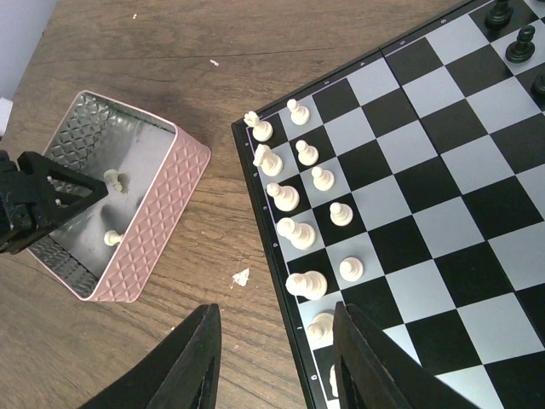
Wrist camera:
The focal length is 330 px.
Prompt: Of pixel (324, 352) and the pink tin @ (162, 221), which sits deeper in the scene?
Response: the pink tin @ (162, 221)

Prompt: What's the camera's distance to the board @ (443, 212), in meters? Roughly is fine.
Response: ~0.22 meters

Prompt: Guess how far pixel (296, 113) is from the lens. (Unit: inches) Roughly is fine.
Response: ~11 inches

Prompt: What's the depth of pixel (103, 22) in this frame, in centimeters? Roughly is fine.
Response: ~48 centimeters

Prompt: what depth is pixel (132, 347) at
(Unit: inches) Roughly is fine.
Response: ~12 inches

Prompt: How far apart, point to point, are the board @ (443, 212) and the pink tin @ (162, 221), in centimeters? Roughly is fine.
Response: ~23 centimeters

